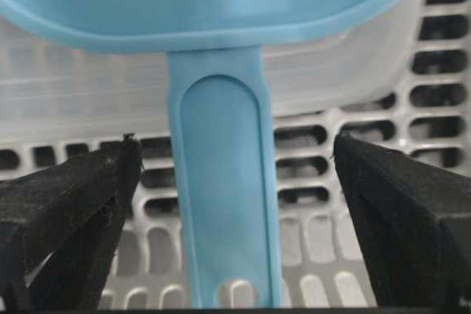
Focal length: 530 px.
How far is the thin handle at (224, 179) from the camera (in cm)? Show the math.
Real span ≈ 2.5 cm
Endpoints: (177, 182), (275, 176)
Apparent span = √((275 - 177)² + (182 - 176)²) = 98 px
Distance from the camera = focal length · real span / apparent span = 530 · 2.5 / 98 = 13.5 cm
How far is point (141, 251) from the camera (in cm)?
23.5
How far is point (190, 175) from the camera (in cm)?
13.5
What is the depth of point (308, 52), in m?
0.131
